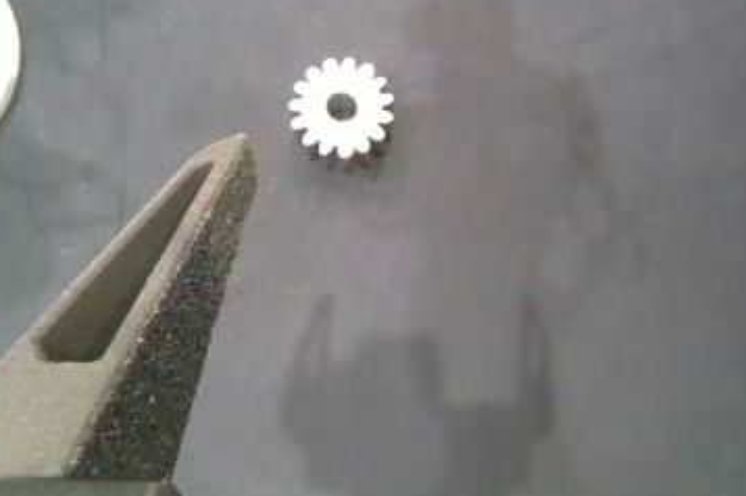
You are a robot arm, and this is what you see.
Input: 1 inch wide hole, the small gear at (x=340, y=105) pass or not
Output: no
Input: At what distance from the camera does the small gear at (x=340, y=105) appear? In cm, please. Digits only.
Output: 34.9
